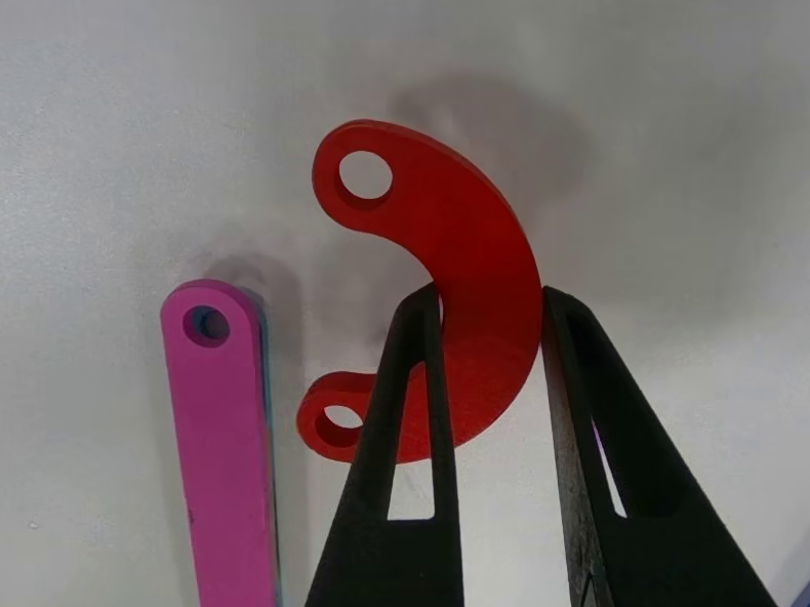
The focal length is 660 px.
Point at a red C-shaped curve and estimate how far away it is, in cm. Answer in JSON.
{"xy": [453, 271], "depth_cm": 12.1}
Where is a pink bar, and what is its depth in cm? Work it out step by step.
Position in the image: (221, 477)
Endpoints: (183, 487), (273, 481)
Size in pixels = √((273 - 183)² + (487 - 481)²) = 90 px
Actual size ≈ 2.2 cm
Depth = focal length · actual size / size in pixels = 660 · 2.2 / 90 = 16.1 cm
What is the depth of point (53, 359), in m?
0.16
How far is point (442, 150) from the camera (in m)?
0.11
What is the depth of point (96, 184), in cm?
13.6
